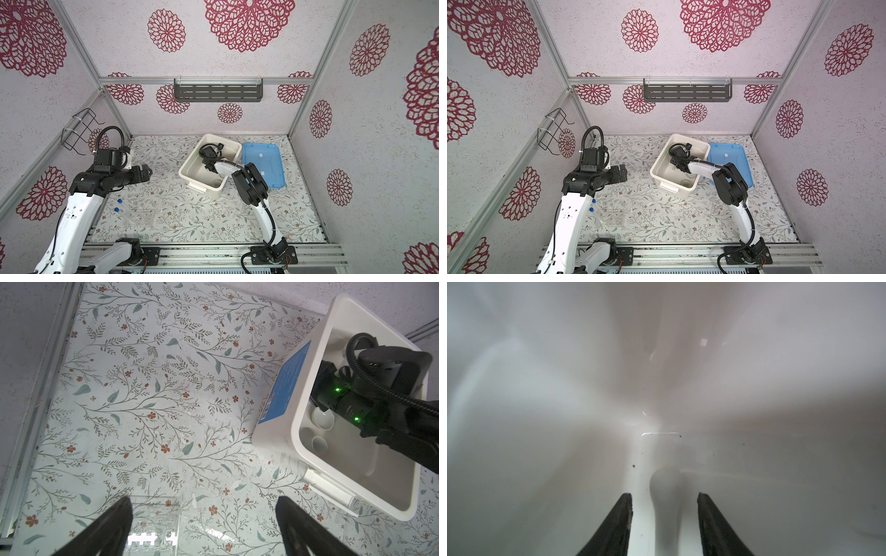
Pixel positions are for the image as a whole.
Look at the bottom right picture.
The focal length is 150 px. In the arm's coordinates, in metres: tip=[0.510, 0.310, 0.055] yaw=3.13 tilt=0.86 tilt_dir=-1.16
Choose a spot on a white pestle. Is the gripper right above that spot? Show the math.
White pestle: at (666, 509)
Where the gripper would land: (680, 494)
Gap right in the image ≈ -0.011 m
Gap up in the image ≈ -0.011 m
Image right, in the arm's axes = (cos(yaw), sin(yaw)) = (cos(3.13), sin(3.13)) = (-1.000, 0.012)
Image up, in the arm's axes = (-sin(yaw), cos(yaw)) = (-0.012, -1.000)
Move = gap right × image right + gap up × image up = -0.011 × (-1.000, 0.012) + (-0.011) × (-0.012, -1.000) = (0.011, 0.011) m
Target = tip + move = (0.510, 0.310) + (0.011, 0.011) = (0.521, 0.321) m
Length of the move = √(0.011² + 0.011²) = 0.016 m
Lined up (within 0.02 m)? 0.016 < 0.02, so yes
